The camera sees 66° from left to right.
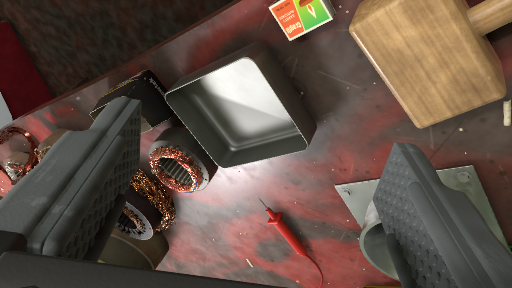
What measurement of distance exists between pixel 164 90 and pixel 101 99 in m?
0.10

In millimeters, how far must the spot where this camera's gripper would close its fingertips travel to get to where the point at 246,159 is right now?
367

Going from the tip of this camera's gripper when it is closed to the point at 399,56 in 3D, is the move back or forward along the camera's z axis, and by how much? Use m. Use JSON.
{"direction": "forward", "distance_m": 0.162}

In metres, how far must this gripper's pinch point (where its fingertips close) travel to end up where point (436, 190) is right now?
0.06

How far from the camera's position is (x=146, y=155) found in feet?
2.19

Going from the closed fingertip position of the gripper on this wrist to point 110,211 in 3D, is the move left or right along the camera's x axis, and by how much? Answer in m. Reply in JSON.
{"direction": "left", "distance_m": 0.048}

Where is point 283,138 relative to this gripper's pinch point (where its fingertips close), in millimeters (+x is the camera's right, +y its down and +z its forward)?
(32, -10, 351)

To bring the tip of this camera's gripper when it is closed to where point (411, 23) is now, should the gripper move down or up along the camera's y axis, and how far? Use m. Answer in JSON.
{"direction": "up", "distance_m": 0.094}

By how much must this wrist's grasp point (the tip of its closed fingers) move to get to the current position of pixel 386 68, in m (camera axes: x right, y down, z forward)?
(0.104, -0.065, 0.172)

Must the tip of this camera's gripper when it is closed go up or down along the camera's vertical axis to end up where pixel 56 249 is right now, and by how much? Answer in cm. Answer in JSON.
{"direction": "down", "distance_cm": 1.8}

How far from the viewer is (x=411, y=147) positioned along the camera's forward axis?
146 mm

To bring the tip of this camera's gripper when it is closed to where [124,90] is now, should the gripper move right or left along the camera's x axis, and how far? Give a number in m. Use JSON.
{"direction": "left", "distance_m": 0.173}

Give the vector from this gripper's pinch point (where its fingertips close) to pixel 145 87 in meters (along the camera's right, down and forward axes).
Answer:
(-0.147, -0.077, 0.360)

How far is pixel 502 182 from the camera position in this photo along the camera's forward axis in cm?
42.4

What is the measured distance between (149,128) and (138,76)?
7.5cm

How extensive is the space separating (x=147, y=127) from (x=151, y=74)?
87 mm

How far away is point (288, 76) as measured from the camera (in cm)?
44.4

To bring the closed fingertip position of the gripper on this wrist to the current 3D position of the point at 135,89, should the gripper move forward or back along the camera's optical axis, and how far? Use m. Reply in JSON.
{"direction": "forward", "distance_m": 0.352}

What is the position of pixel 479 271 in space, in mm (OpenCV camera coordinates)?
(53, 30, 94)

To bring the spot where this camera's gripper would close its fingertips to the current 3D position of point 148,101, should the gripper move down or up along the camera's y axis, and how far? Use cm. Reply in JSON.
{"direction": "up", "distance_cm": 5.9}
